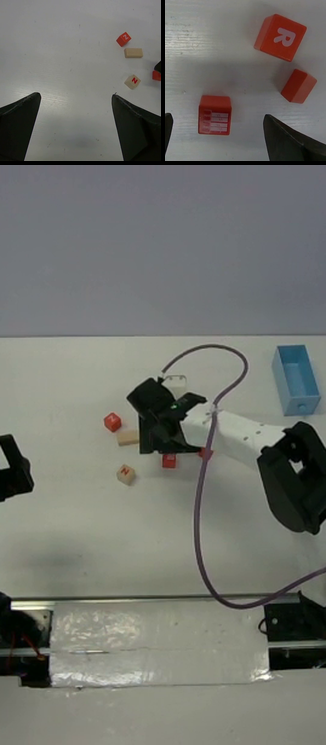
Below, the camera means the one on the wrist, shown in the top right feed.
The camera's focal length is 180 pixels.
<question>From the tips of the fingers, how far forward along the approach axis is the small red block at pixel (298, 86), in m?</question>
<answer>0.031</answer>
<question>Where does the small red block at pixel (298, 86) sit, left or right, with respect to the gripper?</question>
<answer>right</answer>
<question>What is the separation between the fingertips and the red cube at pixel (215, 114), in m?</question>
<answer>0.014</answer>
